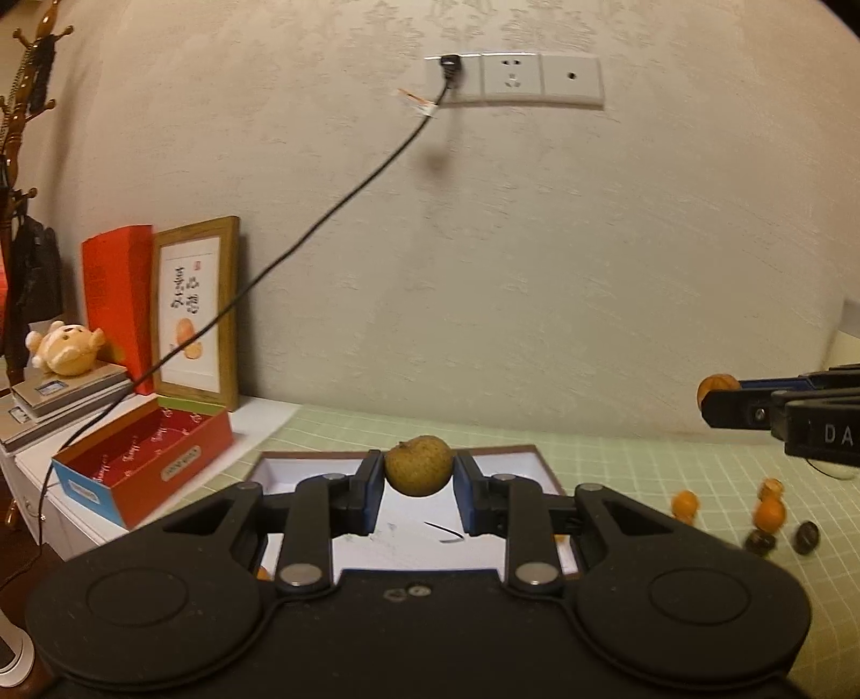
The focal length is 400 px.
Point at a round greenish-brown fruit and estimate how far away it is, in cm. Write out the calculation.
Location: (418, 465)
Edges: (419, 436), (419, 497)
Apparent size = 497 - 436 = 61 px
Real size ≈ 2.3 cm
Depth = focal length * real size / apparent size = 400 * 2.3 / 61 = 15.1 cm
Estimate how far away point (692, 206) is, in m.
0.448
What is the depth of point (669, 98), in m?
0.405
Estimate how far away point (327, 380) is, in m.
0.696
